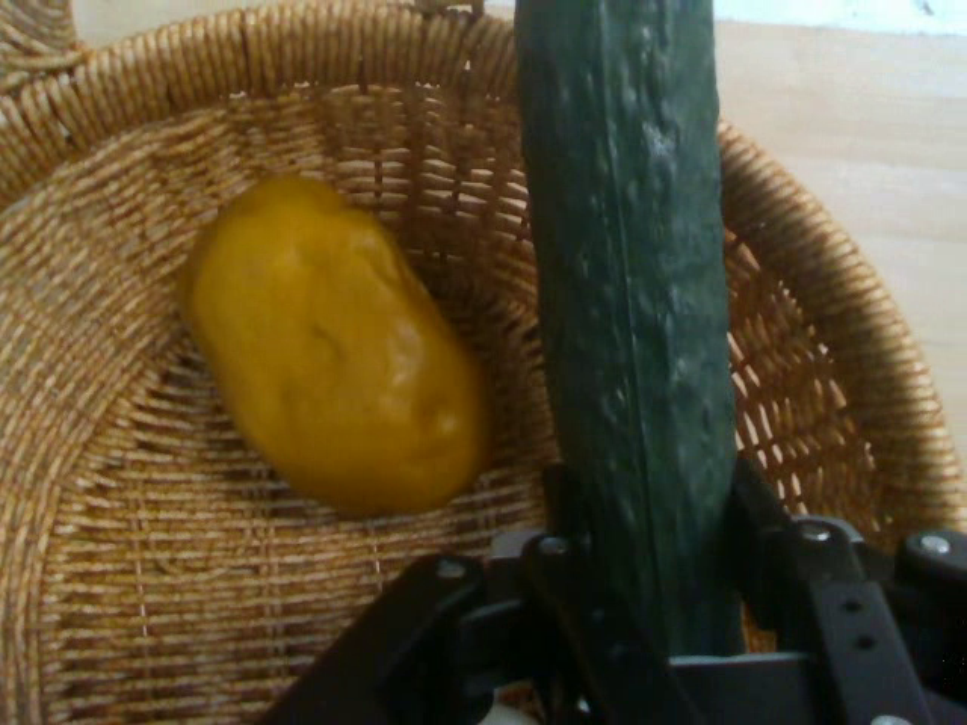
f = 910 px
The physical width of the yellow-orange potato at pixel (x=333, y=364) comes out to 5.5 centimeters.
Measured along its longest side, the yellow-orange potato at pixel (x=333, y=364) is about 8.7 centimeters.
In this image, the depth of the yellow-orange potato at pixel (x=333, y=364) is roughly 20.5 centimeters.
